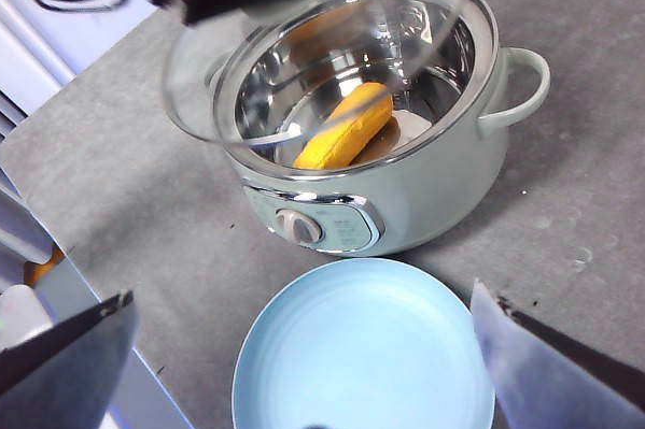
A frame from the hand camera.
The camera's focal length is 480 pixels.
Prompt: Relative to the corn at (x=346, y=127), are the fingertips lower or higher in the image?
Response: lower

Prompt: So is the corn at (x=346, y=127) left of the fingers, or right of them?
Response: right

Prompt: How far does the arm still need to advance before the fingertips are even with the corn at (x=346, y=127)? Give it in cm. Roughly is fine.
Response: 31 cm

